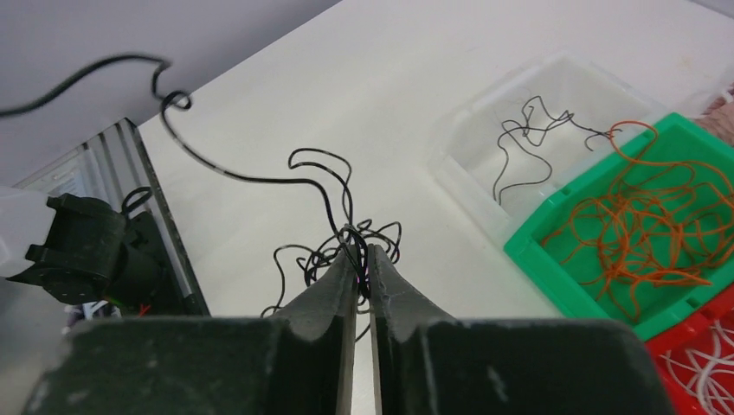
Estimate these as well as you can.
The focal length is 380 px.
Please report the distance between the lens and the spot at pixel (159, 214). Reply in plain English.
The spot at pixel (159, 214) has a depth from the camera of 490 mm.
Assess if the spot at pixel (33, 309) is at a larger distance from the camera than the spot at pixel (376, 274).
yep
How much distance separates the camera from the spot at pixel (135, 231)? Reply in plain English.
From the viewpoint of this photo, the spot at pixel (135, 231) is 468 mm away.
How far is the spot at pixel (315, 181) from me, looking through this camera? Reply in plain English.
In this image, the depth of the spot at pixel (315, 181) is roughly 464 mm.
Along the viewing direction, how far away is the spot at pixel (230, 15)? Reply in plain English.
The spot at pixel (230, 15) appears at a camera distance of 592 mm.
